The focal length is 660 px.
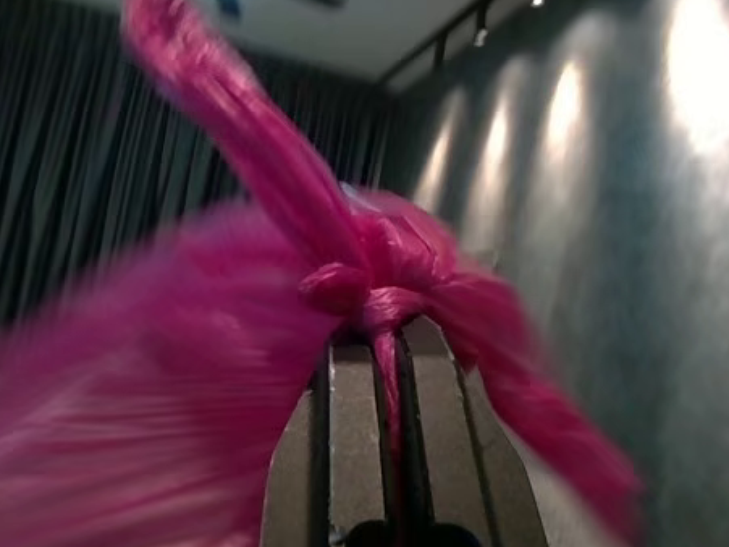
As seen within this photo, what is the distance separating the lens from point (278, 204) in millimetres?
110

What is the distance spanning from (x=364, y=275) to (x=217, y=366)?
0.035 m

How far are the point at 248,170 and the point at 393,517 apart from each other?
0.205 ft

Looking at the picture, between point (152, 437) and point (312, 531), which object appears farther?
point (152, 437)

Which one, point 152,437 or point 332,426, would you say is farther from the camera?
point 152,437

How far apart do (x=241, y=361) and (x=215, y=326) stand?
10 mm

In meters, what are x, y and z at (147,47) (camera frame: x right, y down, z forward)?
(-0.040, -0.042, 0.117)

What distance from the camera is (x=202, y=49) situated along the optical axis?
11.6 centimetres

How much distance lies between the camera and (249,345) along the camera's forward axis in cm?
12.2

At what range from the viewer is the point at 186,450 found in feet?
0.373

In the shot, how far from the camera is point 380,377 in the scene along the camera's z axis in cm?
8.8

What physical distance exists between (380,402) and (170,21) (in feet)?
0.271

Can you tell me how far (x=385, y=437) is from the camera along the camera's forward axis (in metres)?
0.080

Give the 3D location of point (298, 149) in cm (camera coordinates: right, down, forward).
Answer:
(-1.1, -2.1, 11.0)

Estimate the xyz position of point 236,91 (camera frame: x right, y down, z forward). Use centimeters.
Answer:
(-2.2, -3.2, 11.2)

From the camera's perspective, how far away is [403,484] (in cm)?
7.7

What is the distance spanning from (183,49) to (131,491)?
78 mm

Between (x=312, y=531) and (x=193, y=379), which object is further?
(x=193, y=379)

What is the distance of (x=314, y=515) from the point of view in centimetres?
7.0

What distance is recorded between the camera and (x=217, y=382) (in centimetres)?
12.0
